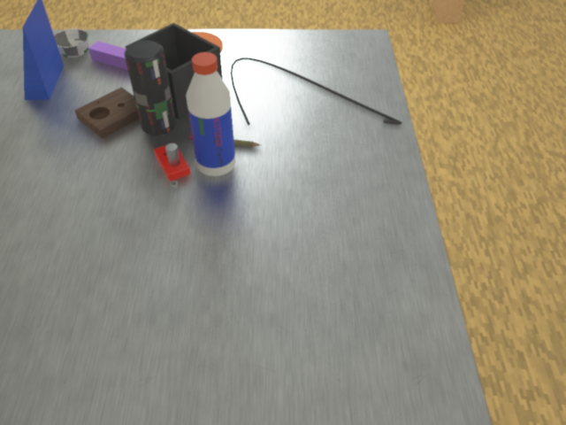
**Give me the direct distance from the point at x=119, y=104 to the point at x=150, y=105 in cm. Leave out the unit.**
10.1

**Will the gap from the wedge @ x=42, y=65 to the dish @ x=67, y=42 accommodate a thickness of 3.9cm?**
Nope.

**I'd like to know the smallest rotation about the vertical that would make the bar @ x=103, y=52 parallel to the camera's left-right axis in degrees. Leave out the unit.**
24

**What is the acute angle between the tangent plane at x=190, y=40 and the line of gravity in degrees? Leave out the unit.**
1

